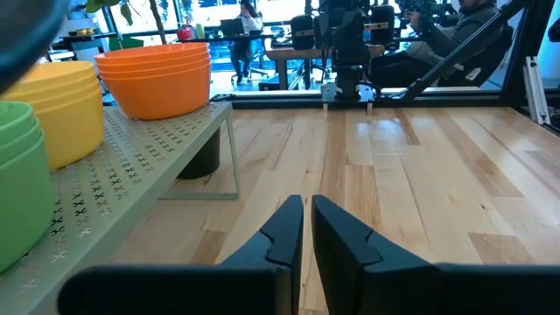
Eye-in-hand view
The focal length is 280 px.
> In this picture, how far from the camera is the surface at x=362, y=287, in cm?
About 5.7 cm.
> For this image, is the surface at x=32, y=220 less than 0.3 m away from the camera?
Yes.
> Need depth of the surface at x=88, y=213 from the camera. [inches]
About 6.4 in.
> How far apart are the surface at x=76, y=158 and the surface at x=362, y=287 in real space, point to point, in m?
About 0.244 m.
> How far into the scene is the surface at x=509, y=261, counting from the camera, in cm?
About 27.5 cm.
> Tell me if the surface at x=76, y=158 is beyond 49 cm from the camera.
No.
